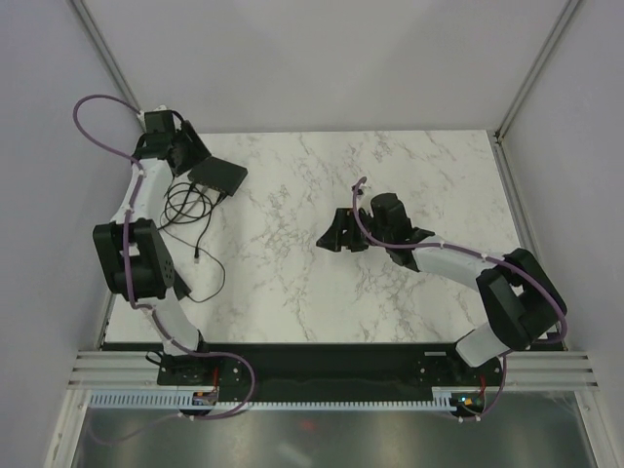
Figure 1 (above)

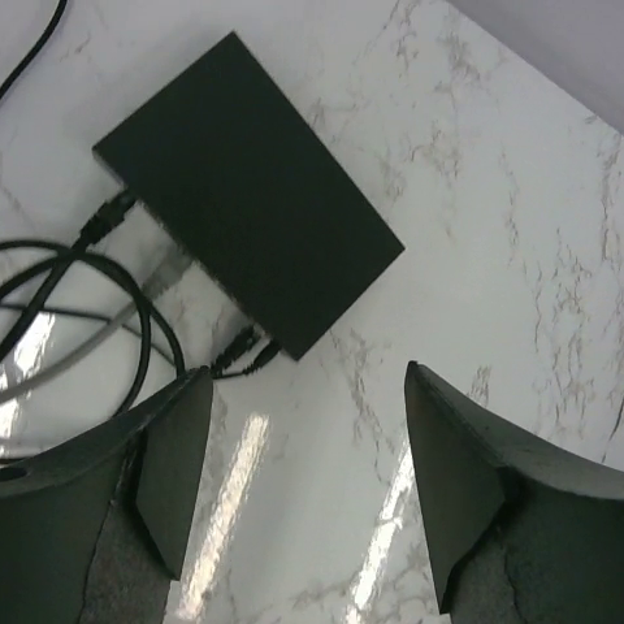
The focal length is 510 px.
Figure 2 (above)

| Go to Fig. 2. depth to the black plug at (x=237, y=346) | 0.296 m |
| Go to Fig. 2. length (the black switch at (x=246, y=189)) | 0.155 m |
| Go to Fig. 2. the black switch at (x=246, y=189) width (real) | 0.098 m |
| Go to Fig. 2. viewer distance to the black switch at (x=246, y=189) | 0.279 m |
